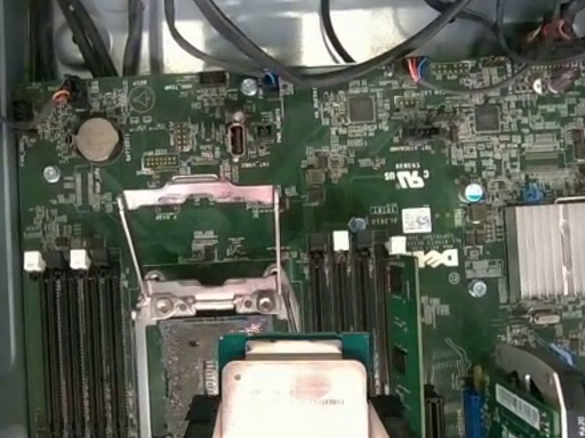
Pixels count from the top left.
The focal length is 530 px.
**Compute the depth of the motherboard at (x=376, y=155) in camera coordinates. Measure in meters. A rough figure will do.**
Its depth is about 0.25 m.

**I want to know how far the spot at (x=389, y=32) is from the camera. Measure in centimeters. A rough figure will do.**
26 cm.

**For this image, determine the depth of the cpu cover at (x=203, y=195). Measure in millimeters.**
Depth: 236 mm.

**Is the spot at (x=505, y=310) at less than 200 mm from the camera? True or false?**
False.

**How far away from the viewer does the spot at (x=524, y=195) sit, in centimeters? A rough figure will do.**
About 25 cm from the camera.

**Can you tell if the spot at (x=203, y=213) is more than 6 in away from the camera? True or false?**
True.

